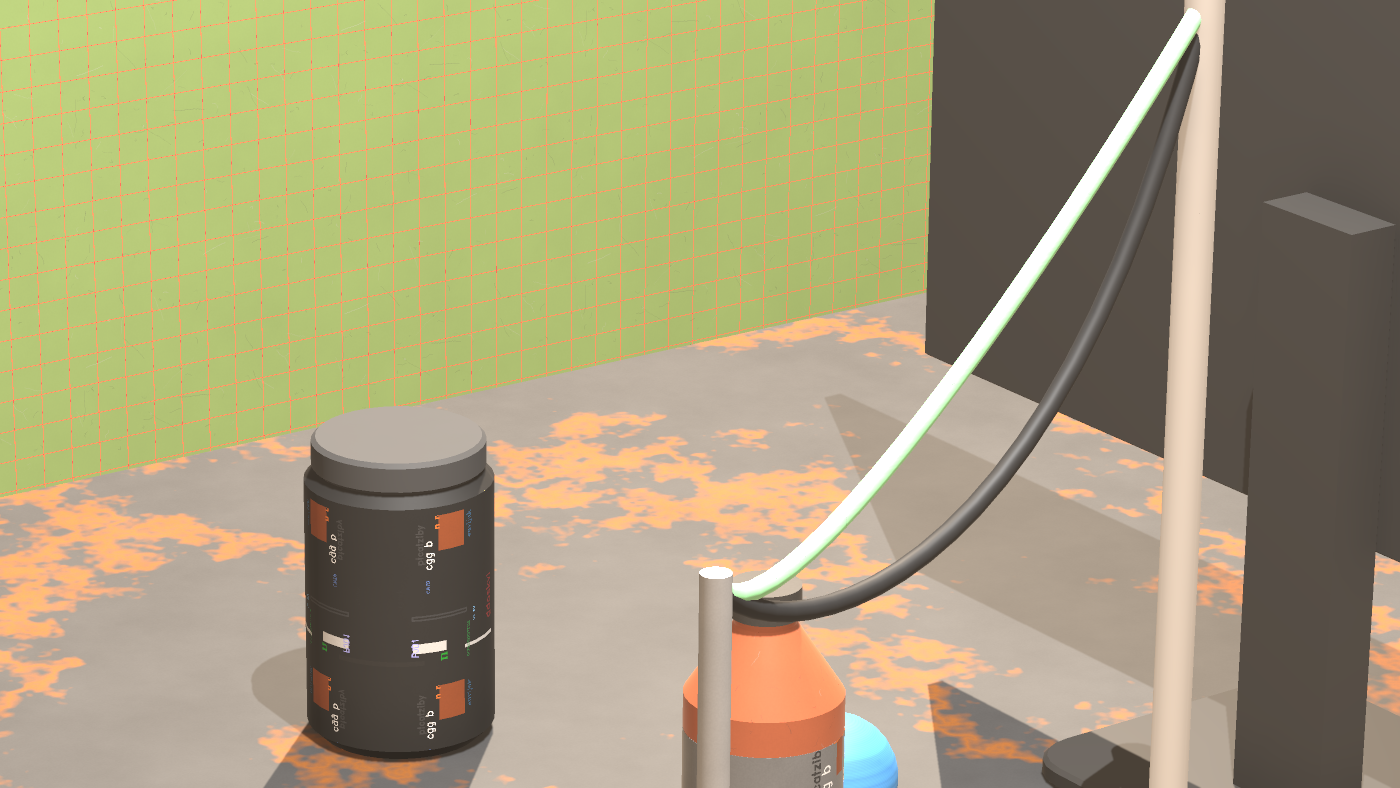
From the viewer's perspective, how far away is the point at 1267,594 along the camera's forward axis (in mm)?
2187

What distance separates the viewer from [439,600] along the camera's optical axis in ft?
7.361

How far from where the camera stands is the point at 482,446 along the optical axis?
2249 millimetres

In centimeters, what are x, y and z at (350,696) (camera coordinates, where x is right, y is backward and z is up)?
(-15.7, -226.0, -13.6)

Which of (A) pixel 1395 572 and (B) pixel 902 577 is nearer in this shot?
(B) pixel 902 577

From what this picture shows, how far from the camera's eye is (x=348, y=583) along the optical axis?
7.354ft

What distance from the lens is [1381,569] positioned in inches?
98.56

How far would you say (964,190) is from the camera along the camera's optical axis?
2352 millimetres

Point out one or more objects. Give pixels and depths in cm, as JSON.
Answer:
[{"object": "jar", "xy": [399, 582], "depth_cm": 223.6}]

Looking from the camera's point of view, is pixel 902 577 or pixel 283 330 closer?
pixel 902 577

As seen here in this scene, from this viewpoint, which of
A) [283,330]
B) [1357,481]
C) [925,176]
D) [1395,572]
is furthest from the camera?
[925,176]

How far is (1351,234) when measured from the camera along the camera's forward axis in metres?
2.099

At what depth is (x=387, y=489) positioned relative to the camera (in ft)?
7.298

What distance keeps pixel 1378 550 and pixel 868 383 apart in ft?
2.063

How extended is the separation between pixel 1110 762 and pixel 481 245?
68.8 cm

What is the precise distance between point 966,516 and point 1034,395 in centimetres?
37.8

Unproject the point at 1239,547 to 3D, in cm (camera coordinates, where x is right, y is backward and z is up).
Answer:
(27.1, -252.9, -7.7)

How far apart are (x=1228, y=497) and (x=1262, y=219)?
47.2cm
